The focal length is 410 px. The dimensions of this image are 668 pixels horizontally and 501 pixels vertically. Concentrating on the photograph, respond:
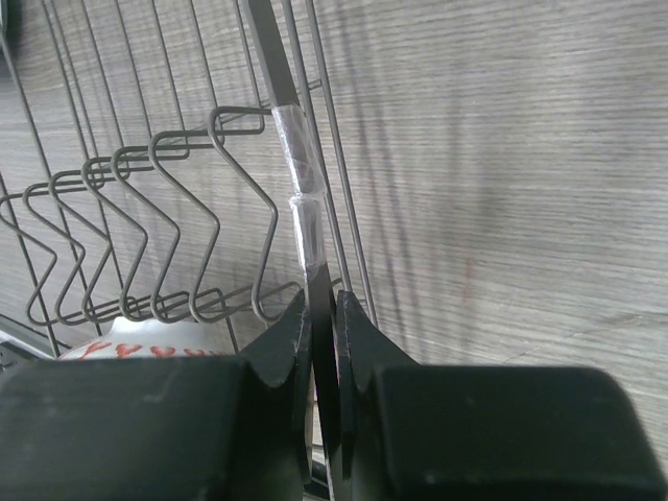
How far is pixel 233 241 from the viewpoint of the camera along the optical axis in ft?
0.905

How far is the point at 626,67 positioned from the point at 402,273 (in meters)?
0.128

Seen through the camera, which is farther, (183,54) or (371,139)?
(183,54)

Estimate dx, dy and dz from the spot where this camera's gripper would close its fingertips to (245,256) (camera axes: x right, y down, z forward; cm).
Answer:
(-5.7, -1.4, 12.4)

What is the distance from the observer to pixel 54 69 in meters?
0.332

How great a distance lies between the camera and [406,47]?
7.44 inches

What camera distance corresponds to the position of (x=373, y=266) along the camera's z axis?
8.90 inches

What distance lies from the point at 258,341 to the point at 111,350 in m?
0.123

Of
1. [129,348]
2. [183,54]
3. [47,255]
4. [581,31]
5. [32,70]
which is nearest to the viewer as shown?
[581,31]

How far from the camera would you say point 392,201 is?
0.691ft

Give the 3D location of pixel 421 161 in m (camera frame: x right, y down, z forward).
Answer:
(0.042, -0.043, 0.198)

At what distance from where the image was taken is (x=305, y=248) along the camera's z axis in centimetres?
10.6

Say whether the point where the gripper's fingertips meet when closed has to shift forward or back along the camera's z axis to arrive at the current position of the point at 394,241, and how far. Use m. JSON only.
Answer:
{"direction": "forward", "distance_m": 0.066}

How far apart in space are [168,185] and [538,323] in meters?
0.254

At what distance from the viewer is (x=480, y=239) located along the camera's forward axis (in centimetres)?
19.3

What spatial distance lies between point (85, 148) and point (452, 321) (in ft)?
1.049

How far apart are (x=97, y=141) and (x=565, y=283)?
34.3cm

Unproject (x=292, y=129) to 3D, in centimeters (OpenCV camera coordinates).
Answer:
(-1.0, -2.9, 9.8)

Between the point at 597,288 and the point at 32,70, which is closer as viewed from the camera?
the point at 597,288

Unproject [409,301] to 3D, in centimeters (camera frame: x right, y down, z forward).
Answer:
(4.0, 2.7, 21.9)

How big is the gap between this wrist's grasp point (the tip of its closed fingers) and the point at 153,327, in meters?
0.092

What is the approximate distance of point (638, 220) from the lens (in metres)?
0.160

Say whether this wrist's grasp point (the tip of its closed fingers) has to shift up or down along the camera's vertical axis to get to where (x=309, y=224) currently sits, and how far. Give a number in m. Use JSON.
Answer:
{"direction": "up", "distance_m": 0.024}

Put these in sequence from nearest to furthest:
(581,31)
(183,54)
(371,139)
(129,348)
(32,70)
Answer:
(581,31)
(129,348)
(371,139)
(183,54)
(32,70)

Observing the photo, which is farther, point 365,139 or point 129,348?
point 365,139

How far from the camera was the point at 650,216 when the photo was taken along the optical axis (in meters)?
0.158

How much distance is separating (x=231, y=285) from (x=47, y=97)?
0.241 meters
